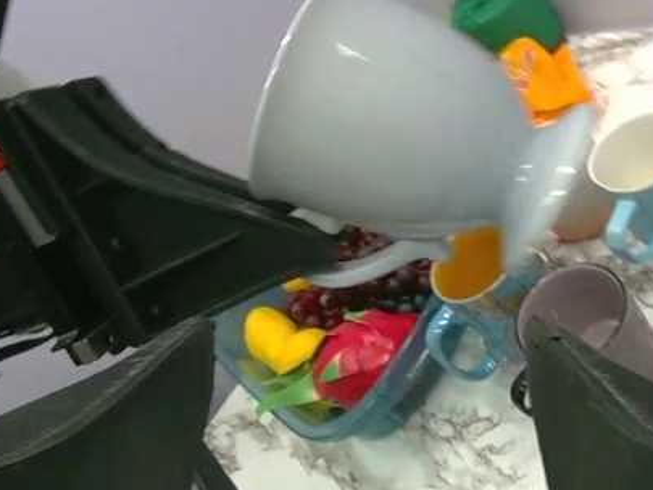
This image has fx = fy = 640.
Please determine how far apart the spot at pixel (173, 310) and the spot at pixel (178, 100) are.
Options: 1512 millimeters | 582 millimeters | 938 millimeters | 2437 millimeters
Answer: 582 millimeters
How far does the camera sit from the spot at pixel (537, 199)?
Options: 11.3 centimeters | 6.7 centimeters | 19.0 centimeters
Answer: 19.0 centimeters
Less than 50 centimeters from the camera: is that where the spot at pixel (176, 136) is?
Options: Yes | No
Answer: No
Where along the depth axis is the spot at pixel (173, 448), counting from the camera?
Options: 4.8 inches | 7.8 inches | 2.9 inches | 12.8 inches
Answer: 4.8 inches
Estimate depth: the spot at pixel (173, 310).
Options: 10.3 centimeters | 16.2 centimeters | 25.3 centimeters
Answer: 25.3 centimeters
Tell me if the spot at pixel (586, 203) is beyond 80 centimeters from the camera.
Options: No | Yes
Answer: No
